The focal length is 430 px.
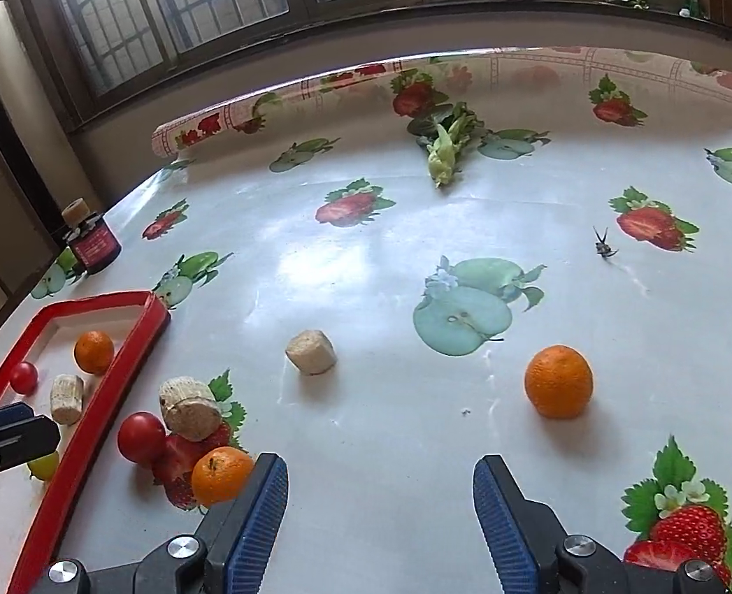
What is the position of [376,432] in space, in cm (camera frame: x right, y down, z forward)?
(0.5, 7.0, 21.4)

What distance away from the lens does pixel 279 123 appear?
0.605m

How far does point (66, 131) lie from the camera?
169.4 cm

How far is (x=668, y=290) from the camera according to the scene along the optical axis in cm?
23.5

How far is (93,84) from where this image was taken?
1726 mm

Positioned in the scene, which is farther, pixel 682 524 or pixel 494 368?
pixel 494 368

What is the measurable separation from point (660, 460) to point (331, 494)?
16.4 cm

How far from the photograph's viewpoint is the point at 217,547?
0.238 ft

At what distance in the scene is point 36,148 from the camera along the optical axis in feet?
4.764

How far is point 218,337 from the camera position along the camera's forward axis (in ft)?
1.001

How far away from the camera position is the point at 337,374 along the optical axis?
250mm

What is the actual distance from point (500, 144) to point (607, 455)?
0.364 metres

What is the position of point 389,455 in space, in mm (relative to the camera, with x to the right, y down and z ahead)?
(12, 78, 203)

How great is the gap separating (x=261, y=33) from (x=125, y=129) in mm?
809

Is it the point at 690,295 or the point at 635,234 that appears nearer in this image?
the point at 690,295

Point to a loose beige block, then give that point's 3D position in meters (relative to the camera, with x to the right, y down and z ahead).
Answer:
(311, 351), at (-0.031, 0.031, 0.245)

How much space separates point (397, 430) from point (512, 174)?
27.9cm
